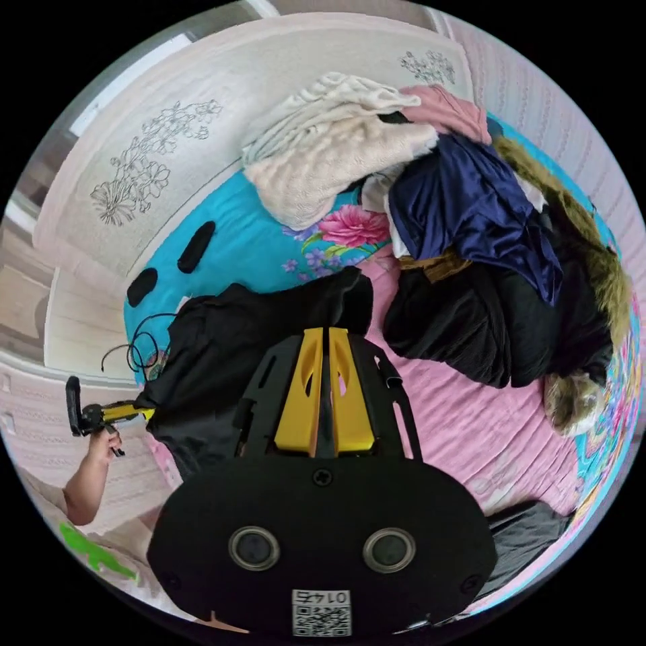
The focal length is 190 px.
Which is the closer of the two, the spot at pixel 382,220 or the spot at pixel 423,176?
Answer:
the spot at pixel 423,176
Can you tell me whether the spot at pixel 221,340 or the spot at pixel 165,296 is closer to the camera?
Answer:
the spot at pixel 221,340
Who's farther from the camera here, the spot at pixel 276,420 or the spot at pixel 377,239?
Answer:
the spot at pixel 377,239
